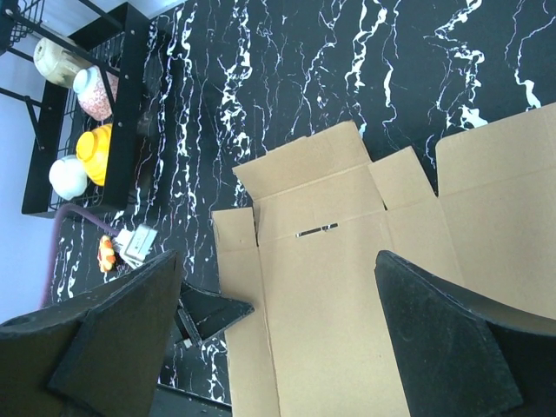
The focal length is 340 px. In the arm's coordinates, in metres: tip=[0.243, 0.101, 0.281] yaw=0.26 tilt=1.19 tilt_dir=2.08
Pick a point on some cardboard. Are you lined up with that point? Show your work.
Cardboard: at (311, 354)
Where the gripper would land, going straight down: (408, 280)
Error right in the picture ~ -0.121 m
Error up in the picture ~ -0.084 m
Picture right, in the arm's axes = (cos(yaw), sin(yaw)) = (cos(0.26), sin(0.26)) = (0.966, 0.257)
Picture up, in the arm's axes = (-sin(yaw), cos(yaw)) = (-0.257, 0.966)
Move = error right * picture right + error up * picture up = -0.121 * (0.966, 0.257) + (-0.084) * (-0.257, 0.966) = (-0.095, -0.112) m
Target = tip + move = (0.243, 0.101) + (-0.095, -0.112) = (0.148, -0.011) m
Length of the move = sqrt((-0.095)**2 + (-0.112)**2) = 0.147 m
Lined up (within 0.02 m)? 0.147 >= 0.02, so no
